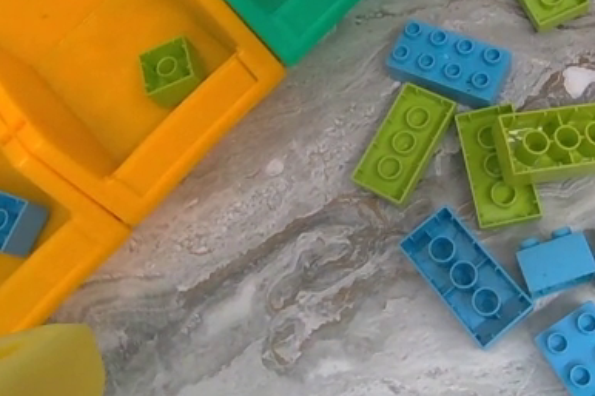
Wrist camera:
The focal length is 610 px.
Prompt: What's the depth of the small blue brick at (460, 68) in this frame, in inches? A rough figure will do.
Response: 13 in

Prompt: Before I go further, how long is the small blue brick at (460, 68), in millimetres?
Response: 64 mm

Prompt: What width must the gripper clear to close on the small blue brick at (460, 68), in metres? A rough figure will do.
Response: 0.04 m

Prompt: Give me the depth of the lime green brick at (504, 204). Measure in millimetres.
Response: 307 mm

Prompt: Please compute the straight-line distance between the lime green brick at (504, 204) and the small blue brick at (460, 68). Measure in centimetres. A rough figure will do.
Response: 8 cm

